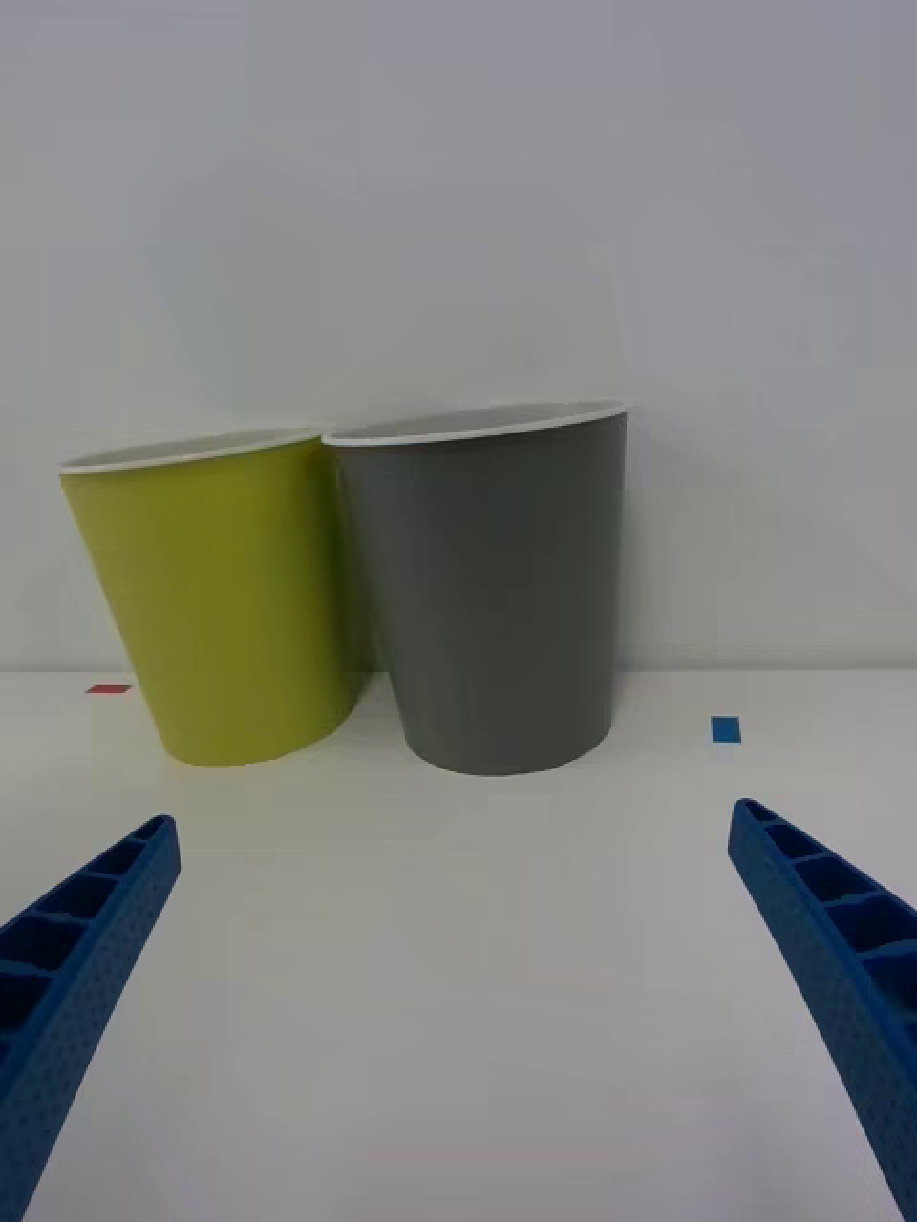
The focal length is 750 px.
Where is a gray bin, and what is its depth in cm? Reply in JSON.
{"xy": [491, 575], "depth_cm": 44.6}
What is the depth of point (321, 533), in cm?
54.4
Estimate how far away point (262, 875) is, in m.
0.43
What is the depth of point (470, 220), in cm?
54.0
